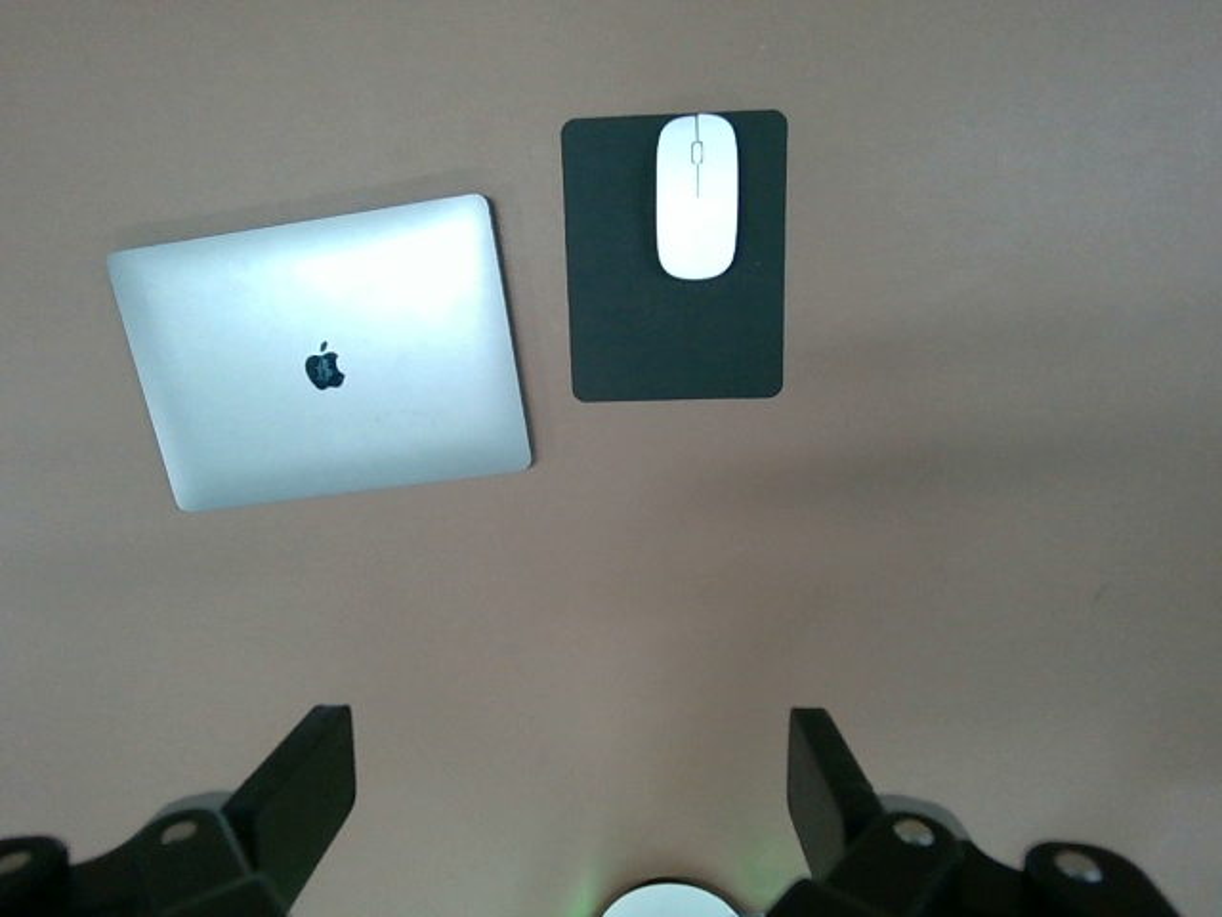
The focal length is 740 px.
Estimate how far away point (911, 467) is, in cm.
59.1
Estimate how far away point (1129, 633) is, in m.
0.617
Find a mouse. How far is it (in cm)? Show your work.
Position in the image: (697, 144)
Opposite edges: (696, 115), (696, 279)
Apparent span = 279 − 115 = 164 px
Physical span ≈ 11.3 cm
Distance = focal length × physical span / apparent span = 740 × 11.3 / 164 = 51.0 cm
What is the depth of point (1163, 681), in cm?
62.6
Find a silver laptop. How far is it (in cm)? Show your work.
Position in the image: (319, 354)
Opposite edges: (297, 224), (341, 492)
Apparent span = √((341 − 297)² + (492 − 224)²) = 272 px
Physical span ≈ 21.2 cm
Distance = focal length × physical span / apparent span = 740 × 21.2 / 272 = 57.7 cm
